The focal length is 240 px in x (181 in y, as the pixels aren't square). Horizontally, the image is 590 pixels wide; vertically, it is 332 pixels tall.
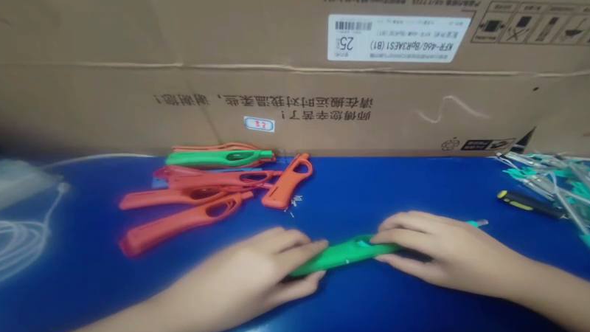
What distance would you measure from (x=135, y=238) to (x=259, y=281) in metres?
0.190

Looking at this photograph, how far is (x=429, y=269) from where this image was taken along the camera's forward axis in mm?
187

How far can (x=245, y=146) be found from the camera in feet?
1.355

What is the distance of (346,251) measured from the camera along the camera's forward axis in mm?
228

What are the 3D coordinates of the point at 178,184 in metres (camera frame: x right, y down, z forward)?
(-0.146, 0.034, 0.329)

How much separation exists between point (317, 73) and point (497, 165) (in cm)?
36.2

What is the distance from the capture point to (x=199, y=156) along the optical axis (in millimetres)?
387

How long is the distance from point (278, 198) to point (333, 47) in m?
0.235

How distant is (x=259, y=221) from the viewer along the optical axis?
0.999ft

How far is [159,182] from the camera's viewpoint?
0.365 metres

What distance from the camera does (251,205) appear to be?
323mm

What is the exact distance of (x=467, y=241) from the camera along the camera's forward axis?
0.564ft

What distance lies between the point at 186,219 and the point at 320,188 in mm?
183

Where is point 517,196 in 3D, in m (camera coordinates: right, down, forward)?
(0.316, 0.054, 0.288)

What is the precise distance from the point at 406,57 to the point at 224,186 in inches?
12.14

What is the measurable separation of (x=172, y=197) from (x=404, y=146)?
366 mm

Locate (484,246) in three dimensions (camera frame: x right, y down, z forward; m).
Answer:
(0.162, 0.089, 0.169)

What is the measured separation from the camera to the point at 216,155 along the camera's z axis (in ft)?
1.270
